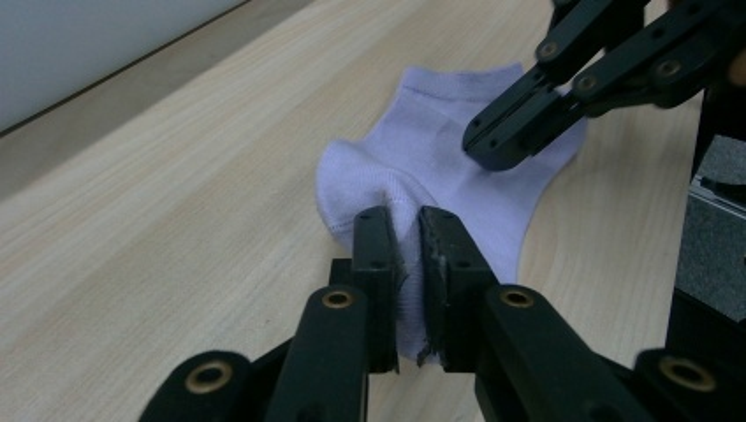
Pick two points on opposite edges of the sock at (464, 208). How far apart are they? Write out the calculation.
Actual span ~ 9.4 cm
Edge pixels: (378, 119), (518, 263)
Span in pixels = sqrt((518 - 378)**2 + (263 - 119)**2) = 201 px
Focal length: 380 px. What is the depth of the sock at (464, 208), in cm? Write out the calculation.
Distance from the camera = focal length * actual span / span in pixels = 380 * 9.4 / 201 = 17.8 cm
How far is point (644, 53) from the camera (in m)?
0.120
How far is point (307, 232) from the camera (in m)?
0.156
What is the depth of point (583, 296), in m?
0.158
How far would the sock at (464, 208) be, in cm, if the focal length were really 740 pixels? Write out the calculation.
Distance from the camera = focal length * actual span / span in pixels = 740 * 9.4 / 201 = 34.6 cm
